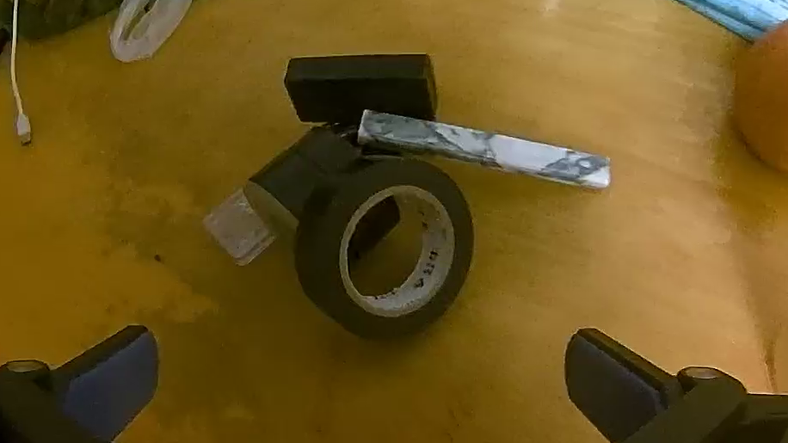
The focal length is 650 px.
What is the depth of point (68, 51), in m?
0.445
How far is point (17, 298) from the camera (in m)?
0.327
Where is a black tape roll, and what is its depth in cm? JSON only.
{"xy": [425, 198], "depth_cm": 25.6}
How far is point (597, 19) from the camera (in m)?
0.356
